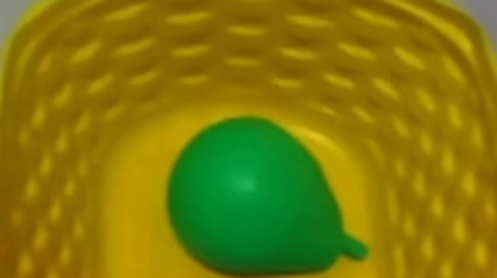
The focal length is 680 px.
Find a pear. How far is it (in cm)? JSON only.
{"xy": [251, 196], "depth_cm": 24.9}
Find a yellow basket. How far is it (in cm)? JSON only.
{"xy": [0, 210], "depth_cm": 20.6}
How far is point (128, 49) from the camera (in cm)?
27.3
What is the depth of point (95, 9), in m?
0.243
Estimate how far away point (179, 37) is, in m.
0.279
